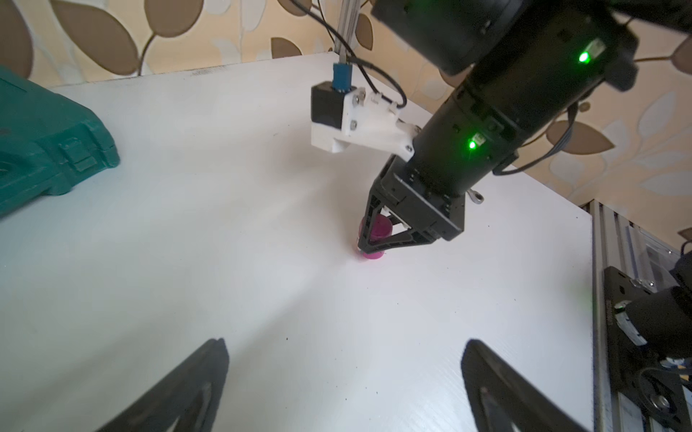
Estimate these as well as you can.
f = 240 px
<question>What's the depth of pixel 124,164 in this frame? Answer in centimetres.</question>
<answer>~27 centimetres.</answer>
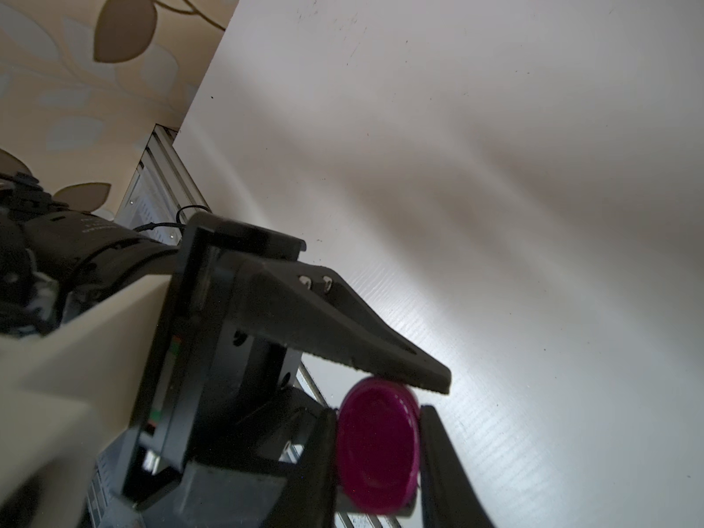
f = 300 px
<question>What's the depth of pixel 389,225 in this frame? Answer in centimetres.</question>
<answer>~27 centimetres.</answer>
